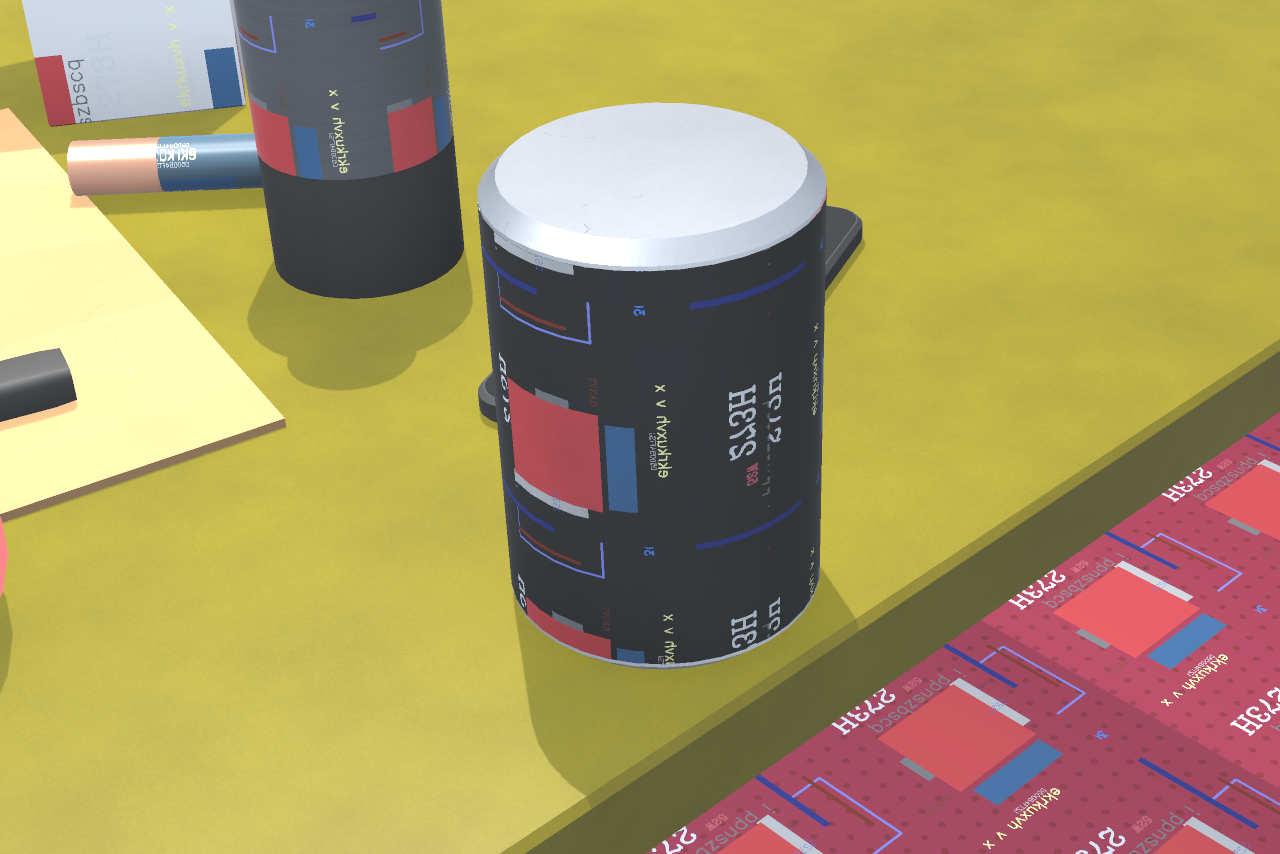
Prompt: I need to know: is the battery located at 163,164 over 40cm from the camera? Reply YES or NO.
Response: YES

Prompt: Could you work out the distance between the can located at 658,378 and the battery located at 163,164? Tell me briefly.
Response: About 30.4cm, straight-line.

Prompt: Depth reading at the can located at 658,378? Tell me briefly.
Response: Its depth is about 39.5cm.

Prompt: How much more depth does the spot at pixel 430,184 have than the spot at pixel 583,559? Tell me briefly.
Response: Close to 16.0cm.

Prompt: Farther one, the spot at pixel 1118,115 or the spot at pixel 789,492? Tell me briefly.
Response: It would be the spot at pixel 1118,115.

Prompt: Distance from camera: which is greater, the spot at pixel 419,52 or the spot at pixel 585,572? Tell me briefly.
Response: The spot at pixel 419,52 is further away.

Prompt: How much distance separates the camera from the spot at pixel 759,186? Tell me briefly.
Response: It's roughly 40.0cm from the lens.

